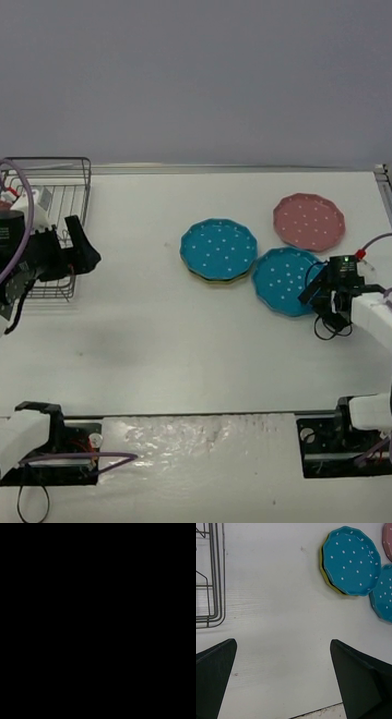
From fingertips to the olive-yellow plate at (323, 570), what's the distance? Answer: 326 mm
